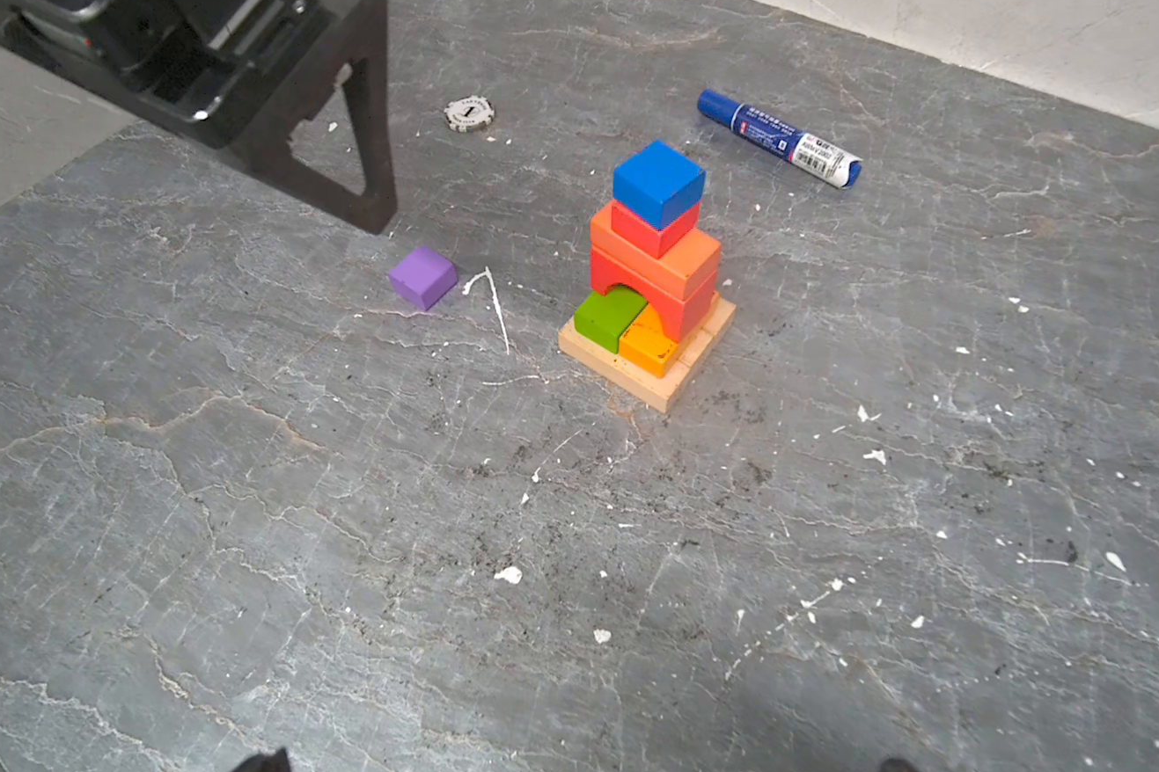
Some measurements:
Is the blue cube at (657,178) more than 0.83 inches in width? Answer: Yes
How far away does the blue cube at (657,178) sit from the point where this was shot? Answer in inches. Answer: 10.4 inches
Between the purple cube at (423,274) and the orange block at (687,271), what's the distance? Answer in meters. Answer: 0.171 meters
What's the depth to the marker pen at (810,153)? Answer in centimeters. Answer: 40.3 centimeters
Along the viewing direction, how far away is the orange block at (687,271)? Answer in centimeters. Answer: 27.8 centimeters
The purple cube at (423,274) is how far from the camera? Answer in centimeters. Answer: 36.4 centimeters
